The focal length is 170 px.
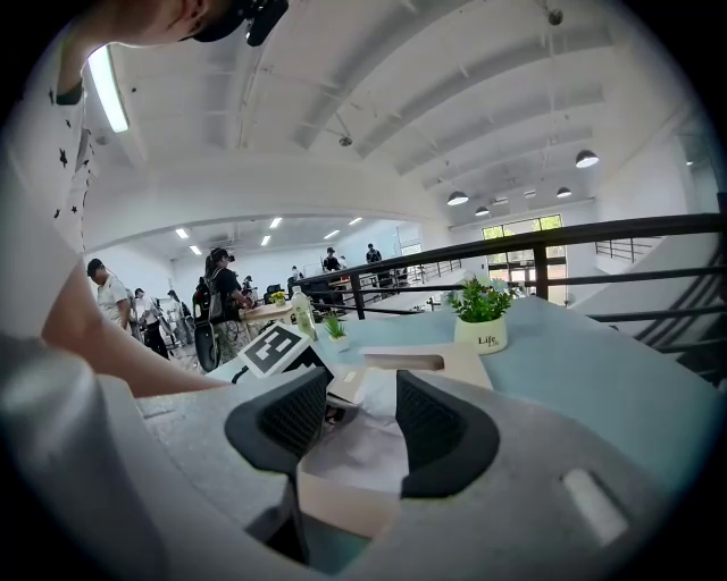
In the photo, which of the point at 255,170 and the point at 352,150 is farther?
the point at 352,150

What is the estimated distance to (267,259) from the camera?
230.95 inches

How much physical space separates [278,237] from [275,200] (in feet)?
10.66

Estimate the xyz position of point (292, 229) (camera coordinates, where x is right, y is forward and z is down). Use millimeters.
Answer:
(-2303, 5589, -2066)

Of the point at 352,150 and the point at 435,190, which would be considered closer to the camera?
the point at 352,150

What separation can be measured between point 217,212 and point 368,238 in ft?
15.07

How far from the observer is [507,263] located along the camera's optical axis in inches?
232.27

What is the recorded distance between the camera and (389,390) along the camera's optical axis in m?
0.30

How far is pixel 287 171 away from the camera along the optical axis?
2.78m

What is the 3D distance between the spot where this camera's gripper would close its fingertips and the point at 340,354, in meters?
0.42

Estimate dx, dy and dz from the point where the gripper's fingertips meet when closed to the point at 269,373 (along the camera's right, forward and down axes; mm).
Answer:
(-75, 33, 25)

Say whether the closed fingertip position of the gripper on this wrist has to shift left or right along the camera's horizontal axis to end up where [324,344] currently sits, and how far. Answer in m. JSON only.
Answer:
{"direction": "left", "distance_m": 0.119}

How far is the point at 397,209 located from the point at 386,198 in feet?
1.47

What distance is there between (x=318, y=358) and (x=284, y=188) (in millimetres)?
3478

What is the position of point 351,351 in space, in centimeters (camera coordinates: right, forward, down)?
(-2.3, 50.6, 18.8)

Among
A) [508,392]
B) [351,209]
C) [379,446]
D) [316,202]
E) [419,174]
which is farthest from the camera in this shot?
[419,174]

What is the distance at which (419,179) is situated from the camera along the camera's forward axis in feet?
16.14

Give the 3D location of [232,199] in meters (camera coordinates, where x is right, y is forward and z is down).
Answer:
(-2.052, 2.240, -1.465)

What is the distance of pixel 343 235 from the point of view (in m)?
6.07

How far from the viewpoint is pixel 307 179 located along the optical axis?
301.6 cm

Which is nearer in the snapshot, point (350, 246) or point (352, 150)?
point (352, 150)

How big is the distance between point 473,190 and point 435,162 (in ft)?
7.49

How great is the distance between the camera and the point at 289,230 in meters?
5.58

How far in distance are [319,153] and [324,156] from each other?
11.6cm

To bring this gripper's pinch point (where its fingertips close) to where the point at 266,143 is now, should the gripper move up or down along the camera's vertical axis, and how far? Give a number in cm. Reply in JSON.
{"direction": "up", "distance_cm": 271.0}

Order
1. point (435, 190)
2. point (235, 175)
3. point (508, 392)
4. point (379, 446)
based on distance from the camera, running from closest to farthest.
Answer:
point (379, 446)
point (508, 392)
point (235, 175)
point (435, 190)

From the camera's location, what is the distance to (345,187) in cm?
354.6
